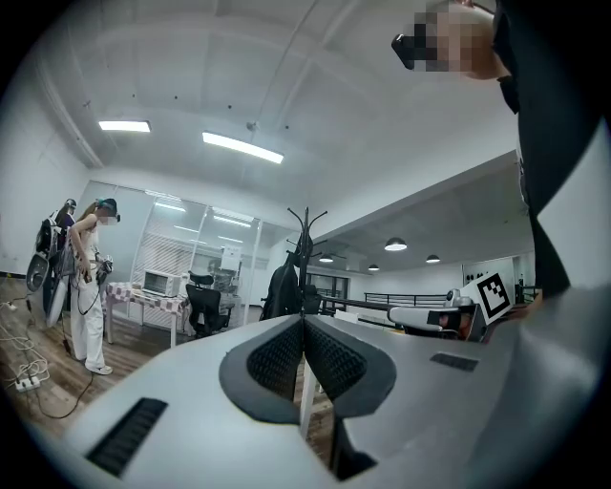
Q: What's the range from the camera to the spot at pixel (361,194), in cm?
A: about 209.3 cm
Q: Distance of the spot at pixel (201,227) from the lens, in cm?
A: about 226.6 cm
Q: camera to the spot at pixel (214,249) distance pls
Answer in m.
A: about 2.325 m
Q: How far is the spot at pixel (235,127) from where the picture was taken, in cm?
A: about 194.6 cm
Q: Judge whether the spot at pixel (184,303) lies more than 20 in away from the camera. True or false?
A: true
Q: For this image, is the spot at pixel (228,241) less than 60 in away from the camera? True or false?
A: false
